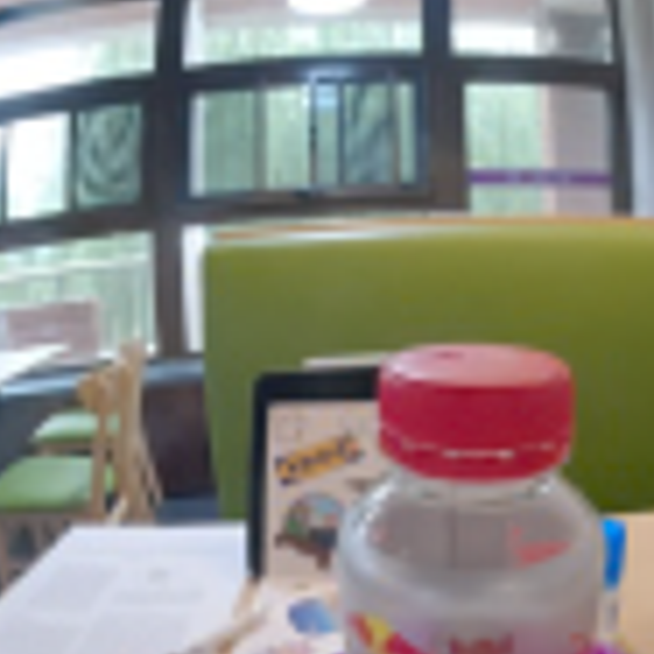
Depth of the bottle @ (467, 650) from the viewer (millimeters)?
Around 82 millimeters.
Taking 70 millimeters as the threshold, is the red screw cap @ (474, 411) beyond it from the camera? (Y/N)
Y.
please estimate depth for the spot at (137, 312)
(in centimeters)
Around 283.8 centimeters.
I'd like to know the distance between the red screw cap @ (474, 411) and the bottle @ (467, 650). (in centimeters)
Around 3.7 centimeters.
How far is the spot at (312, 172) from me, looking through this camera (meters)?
Around 2.766 meters.
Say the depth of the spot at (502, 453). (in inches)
Around 3.4 inches.
